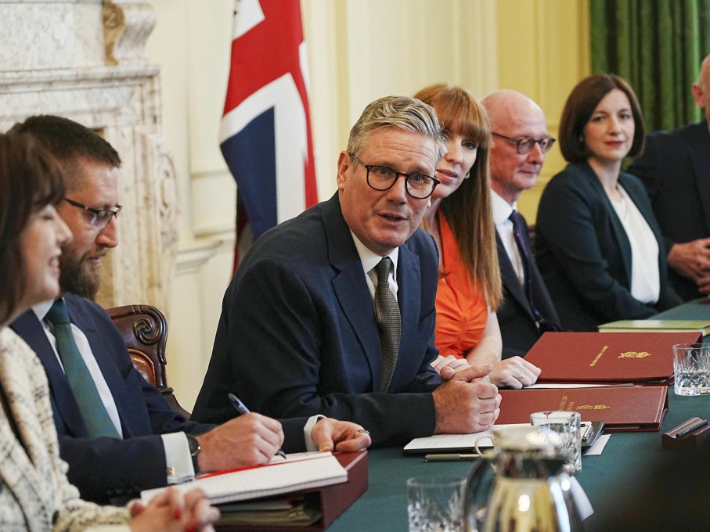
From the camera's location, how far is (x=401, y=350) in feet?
8.48

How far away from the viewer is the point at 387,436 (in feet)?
7.33

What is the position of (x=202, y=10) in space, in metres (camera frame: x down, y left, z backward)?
(-1.08, 0.65, -4.67)

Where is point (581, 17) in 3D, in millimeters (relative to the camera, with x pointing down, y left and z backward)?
(-1531, -1394, -6813)

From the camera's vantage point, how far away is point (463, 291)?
133 inches

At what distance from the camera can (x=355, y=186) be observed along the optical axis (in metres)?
2.55

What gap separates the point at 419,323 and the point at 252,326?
0.51 metres

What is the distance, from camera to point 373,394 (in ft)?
7.66

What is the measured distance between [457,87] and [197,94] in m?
1.65

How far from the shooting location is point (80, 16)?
3.90m

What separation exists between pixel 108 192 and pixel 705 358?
1.45 metres

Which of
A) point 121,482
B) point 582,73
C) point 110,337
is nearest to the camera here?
point 121,482

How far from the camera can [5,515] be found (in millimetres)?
1588

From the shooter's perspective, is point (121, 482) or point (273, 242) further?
point (273, 242)

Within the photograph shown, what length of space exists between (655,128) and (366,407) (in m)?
4.76

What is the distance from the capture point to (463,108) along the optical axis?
3.30 meters

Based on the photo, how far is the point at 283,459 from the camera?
1978 mm

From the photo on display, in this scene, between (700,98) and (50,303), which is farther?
(700,98)

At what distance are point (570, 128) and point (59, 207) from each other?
2.82 m

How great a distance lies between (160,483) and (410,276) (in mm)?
965

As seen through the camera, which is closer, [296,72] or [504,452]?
[504,452]

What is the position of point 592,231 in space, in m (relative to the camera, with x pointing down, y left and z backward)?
(-0.14, -0.95, -4.44)

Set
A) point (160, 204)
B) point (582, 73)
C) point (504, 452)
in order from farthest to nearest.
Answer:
point (582, 73), point (160, 204), point (504, 452)
